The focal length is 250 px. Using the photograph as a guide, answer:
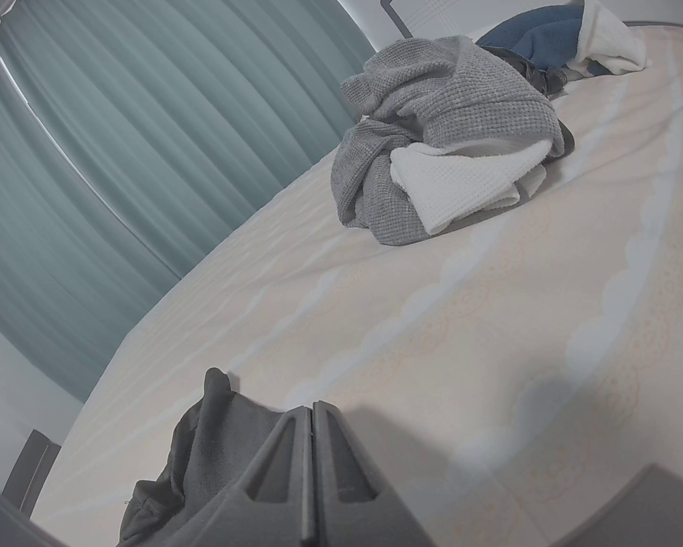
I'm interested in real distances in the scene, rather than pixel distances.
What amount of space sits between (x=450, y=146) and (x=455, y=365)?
0.426 ft

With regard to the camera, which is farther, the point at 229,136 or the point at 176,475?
the point at 229,136

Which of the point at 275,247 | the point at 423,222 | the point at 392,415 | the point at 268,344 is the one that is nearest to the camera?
the point at 392,415

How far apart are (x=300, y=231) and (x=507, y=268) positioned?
0.933 feet

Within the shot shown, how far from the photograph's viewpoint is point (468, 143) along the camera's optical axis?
0.135 metres

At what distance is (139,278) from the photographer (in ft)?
3.765

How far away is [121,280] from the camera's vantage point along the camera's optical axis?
110.8cm

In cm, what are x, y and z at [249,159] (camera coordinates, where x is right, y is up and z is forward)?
(-46.2, 59.8, 115.5)

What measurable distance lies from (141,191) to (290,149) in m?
0.832

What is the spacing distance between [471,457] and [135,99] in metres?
1.614

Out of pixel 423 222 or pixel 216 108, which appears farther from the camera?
pixel 216 108

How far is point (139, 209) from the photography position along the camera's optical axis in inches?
40.43

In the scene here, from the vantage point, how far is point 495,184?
0.429ft

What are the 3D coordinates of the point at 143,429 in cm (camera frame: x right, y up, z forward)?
(-21.4, -17.4, 18.8)

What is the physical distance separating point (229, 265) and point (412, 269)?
0.455 metres

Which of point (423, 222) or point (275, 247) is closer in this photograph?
point (423, 222)

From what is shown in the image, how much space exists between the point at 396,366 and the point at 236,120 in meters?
1.367

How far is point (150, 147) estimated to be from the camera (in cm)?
94.3

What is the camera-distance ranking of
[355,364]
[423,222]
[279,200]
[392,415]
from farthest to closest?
[279,200] → [423,222] → [355,364] → [392,415]

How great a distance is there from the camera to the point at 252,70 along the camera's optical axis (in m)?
0.986

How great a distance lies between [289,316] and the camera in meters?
0.196

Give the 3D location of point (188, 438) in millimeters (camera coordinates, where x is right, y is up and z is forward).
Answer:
(-106, -119, 133)

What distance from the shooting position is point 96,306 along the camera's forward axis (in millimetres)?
1092
